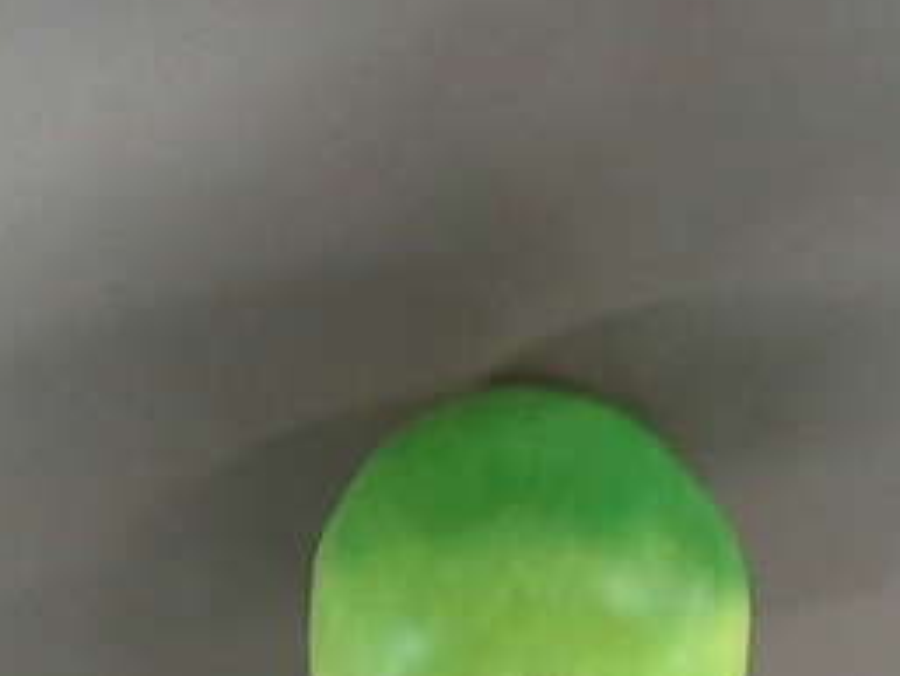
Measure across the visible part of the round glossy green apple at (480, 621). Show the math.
Real span ≈ 7.7 cm
Endpoints: (313, 621), (747, 621)
Span in the image = 747 - 313 = 434 px
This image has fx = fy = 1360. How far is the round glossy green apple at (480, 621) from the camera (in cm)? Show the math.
Depth = focal length × real span / span in the image = 1360 × 7.7 / 434 = 24.1 cm
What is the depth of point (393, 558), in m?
0.233
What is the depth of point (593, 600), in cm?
22.3
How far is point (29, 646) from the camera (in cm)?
30.7
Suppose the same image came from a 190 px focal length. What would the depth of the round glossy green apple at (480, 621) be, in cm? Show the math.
Depth = focal length × real span / span in the image = 190 × 7.7 / 434 = 3.4 cm
